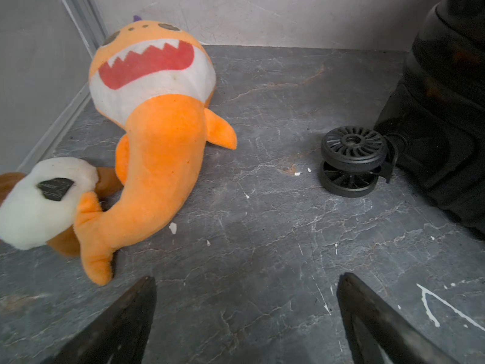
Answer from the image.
Can you tell me how I should move the hand, sideways, vertically and forward or back, to get to the orange plush toy at (152,76)?
The orange plush toy at (152,76) is 7.5 centimetres left, 8.1 centimetres up and 11.5 centimetres forward.
In which direction and by how much should the end effector translate sideways to align with the wheel at (354,147)?
About 9.0 centimetres right, I think.
Suppose you drive the end effector forward by 14 centimetres. Would you still come up short of the wheel at (354,147)? Return a boolean.
false
